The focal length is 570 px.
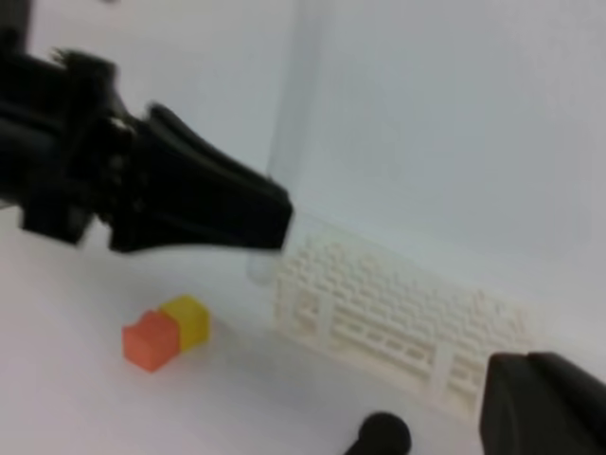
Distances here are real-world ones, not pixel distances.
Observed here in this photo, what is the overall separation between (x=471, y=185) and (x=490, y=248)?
76 millimetres

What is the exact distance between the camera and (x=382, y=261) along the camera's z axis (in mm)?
584

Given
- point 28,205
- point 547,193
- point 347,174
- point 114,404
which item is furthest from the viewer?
point 347,174

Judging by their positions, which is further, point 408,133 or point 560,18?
point 408,133

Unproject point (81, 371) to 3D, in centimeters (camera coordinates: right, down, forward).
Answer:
(-18.6, 11.2, 51.2)

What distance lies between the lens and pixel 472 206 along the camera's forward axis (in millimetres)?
654

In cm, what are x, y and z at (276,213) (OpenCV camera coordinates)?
(-0.8, -1.5, 27.7)

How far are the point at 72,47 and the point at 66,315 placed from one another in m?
0.675

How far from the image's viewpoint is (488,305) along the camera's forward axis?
1.735ft

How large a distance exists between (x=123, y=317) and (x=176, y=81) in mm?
468

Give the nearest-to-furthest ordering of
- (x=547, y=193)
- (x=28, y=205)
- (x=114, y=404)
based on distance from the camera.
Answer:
1. (x=28, y=205)
2. (x=114, y=404)
3. (x=547, y=193)

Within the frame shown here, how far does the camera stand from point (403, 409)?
0.493 meters

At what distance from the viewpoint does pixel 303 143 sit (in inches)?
31.05

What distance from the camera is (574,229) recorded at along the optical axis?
59.0 centimetres

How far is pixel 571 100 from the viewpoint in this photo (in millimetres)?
552

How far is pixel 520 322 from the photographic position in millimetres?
511

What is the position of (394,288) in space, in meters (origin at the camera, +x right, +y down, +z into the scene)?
(0.095, 0.041, 0.540)

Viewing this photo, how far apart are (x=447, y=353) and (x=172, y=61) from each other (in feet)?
2.119

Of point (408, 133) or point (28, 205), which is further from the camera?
point (408, 133)

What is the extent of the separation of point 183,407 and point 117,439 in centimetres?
5.7

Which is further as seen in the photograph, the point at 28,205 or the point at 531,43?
the point at 531,43

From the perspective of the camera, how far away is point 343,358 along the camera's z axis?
21.16 inches

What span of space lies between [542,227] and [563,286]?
0.067 m
